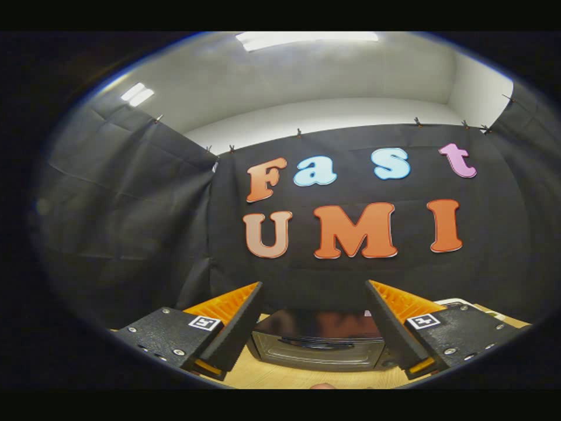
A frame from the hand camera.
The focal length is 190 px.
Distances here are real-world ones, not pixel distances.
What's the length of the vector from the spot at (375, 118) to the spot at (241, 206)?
The distance of the spot at (375, 118) from the spot at (241, 206) is about 154.8 centimetres.

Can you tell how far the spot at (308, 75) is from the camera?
The estimated depth of the spot at (308, 75) from the camera is 148.9 centimetres.

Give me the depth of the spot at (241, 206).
Measured from the camera, the spot at (241, 206) is 118.4 centimetres away.

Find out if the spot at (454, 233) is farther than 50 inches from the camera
no

